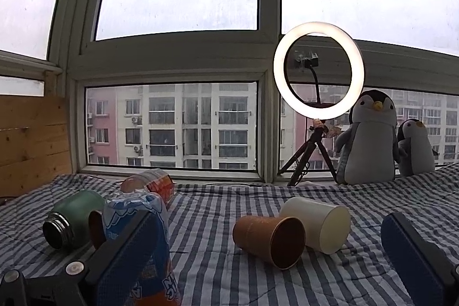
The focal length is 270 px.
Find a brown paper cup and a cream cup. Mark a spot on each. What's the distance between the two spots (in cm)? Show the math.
Brown paper cup: at (269, 238), depth ≈ 30.2 cm
Cream cup: at (318, 225), depth ≈ 33.8 cm
Gap in the image plane ≈ 6.6 cm
Depth gap = 33.8 − 30.2 = 3.6 cm
Distance = √(gap in the image plane² + depth gap²) = √(6.6² + 3.6²) = 7.5 cm
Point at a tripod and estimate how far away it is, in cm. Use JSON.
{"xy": [313, 138], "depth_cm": 71.0}
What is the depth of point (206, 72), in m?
0.76
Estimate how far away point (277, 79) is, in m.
0.72
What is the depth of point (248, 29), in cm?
75.2
